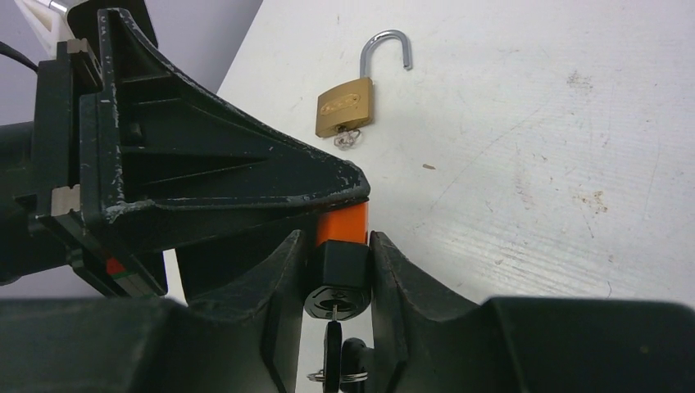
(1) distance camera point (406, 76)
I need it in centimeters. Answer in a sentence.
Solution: It's about 36.1 centimeters away.
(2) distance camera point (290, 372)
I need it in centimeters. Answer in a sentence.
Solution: It's about 9.1 centimeters away.
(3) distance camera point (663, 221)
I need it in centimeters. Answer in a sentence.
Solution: It's about 21.4 centimeters away.
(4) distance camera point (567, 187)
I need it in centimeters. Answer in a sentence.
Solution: It's about 24.9 centimeters away.
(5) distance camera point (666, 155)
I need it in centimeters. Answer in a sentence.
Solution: It's about 22.4 centimeters away.
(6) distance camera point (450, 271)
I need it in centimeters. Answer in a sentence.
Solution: It's about 27.4 centimeters away.
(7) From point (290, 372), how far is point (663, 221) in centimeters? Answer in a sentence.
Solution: I get 24.4 centimeters.
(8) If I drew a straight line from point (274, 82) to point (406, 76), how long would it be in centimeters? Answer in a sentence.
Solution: That's roughly 20.4 centimeters.
